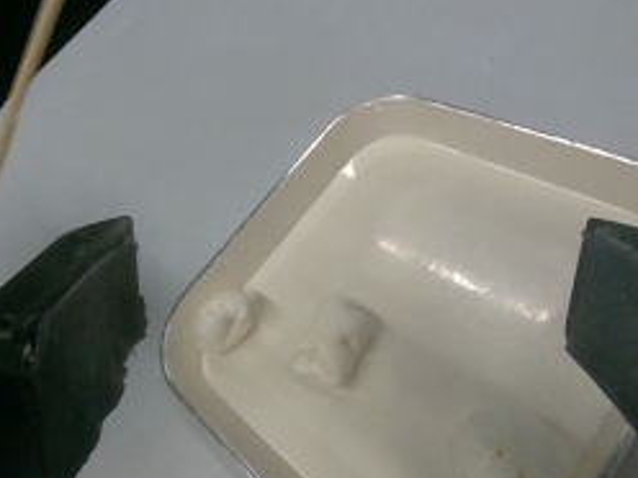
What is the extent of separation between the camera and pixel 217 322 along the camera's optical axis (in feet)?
0.705

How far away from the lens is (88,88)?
39.4 centimetres

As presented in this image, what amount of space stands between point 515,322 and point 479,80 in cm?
11.9

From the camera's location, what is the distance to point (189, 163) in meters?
0.302

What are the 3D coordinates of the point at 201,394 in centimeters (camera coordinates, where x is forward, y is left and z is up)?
(21.2, 4.5, -5.9)

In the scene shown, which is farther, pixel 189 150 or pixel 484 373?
pixel 189 150

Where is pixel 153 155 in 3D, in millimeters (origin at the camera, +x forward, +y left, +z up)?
(318, 96, 48)

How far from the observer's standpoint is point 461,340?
189 mm

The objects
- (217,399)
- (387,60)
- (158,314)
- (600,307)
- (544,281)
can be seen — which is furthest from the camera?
(387,60)

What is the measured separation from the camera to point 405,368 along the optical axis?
0.191 m

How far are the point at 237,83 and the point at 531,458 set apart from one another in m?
0.248

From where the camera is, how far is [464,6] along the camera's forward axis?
283 millimetres

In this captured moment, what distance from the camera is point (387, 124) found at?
0.246 meters

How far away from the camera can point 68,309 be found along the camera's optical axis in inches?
2.80

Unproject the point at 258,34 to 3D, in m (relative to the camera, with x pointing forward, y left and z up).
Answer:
(0.345, 0.038, 0.128)

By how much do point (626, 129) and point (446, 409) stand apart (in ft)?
0.406

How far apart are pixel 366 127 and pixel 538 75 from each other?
7.6 centimetres

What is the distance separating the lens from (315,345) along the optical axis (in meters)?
0.201

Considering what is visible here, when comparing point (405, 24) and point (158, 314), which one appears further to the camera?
point (405, 24)

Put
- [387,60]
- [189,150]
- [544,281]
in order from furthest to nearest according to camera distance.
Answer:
[189,150] > [387,60] > [544,281]

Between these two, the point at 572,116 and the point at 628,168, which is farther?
the point at 572,116

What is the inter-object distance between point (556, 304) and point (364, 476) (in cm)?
8.2

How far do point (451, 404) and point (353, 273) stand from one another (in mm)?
63
